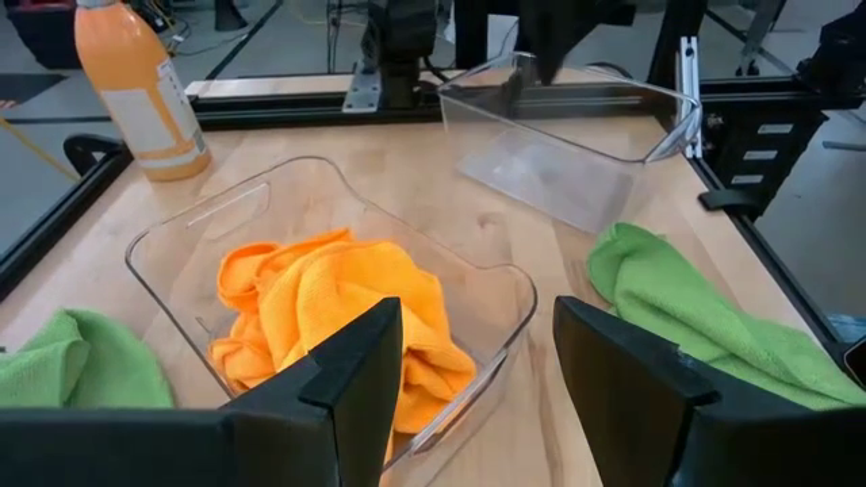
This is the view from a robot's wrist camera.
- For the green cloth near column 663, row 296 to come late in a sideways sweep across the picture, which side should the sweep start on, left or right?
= left
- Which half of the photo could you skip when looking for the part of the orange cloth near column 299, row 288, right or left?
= right
